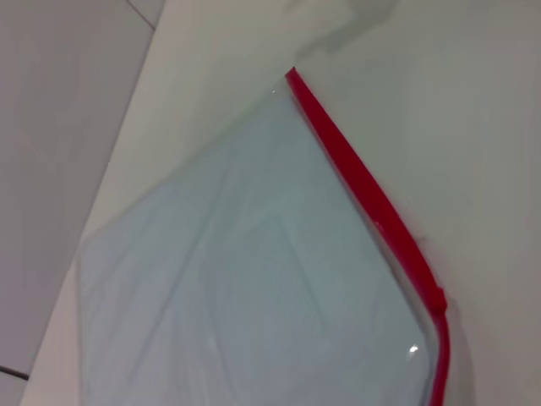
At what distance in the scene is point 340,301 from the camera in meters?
0.27

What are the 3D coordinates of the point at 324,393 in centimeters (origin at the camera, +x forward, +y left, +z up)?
(24.8, -2.8, -9.0)

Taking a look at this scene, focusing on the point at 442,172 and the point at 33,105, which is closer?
the point at 442,172

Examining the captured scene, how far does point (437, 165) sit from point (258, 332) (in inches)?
5.31

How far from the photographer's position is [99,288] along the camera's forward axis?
42.7 centimetres

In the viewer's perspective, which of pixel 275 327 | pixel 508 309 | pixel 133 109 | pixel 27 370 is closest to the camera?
pixel 508 309

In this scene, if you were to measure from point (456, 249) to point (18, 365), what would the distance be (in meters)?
0.35

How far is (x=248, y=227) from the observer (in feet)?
1.14

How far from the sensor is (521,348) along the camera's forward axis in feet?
0.68

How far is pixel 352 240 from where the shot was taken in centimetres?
28.5

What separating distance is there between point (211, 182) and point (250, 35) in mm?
161

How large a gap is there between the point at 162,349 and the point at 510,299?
21.7 centimetres

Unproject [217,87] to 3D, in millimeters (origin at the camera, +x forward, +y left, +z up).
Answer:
(472, 43, 108)

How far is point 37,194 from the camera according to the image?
46.1 centimetres

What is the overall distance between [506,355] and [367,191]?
4.53 inches

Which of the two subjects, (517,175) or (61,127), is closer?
(517,175)

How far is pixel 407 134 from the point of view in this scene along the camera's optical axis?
0.29 meters

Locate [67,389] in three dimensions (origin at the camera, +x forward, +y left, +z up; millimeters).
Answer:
(385, 146, -136)

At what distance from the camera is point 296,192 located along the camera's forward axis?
334 mm

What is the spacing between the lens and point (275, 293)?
30.1cm

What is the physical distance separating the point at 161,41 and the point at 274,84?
26.5cm

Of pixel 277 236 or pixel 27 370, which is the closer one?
pixel 277 236

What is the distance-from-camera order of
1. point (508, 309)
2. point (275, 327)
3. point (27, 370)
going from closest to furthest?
point (508, 309)
point (275, 327)
point (27, 370)
